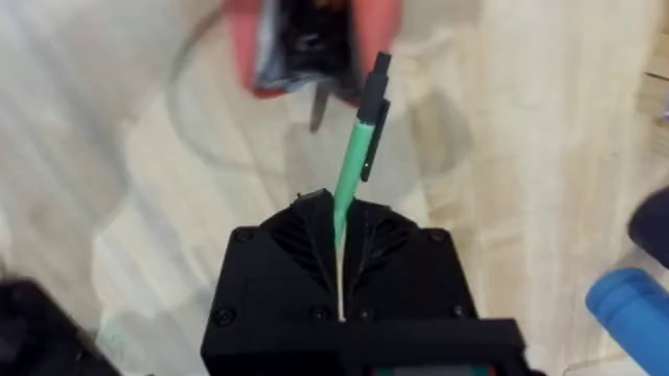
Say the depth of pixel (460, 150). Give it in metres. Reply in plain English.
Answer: The depth of pixel (460, 150) is 0.335 m.
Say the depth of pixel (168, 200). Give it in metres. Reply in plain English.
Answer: The depth of pixel (168, 200) is 0.336 m.
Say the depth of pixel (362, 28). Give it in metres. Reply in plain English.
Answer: The depth of pixel (362, 28) is 0.207 m.
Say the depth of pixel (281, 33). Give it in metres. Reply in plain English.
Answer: The depth of pixel (281, 33) is 0.245 m.
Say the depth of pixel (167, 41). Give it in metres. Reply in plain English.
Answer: The depth of pixel (167, 41) is 0.275 m.
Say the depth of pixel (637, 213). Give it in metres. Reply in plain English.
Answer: The depth of pixel (637, 213) is 0.379 m.
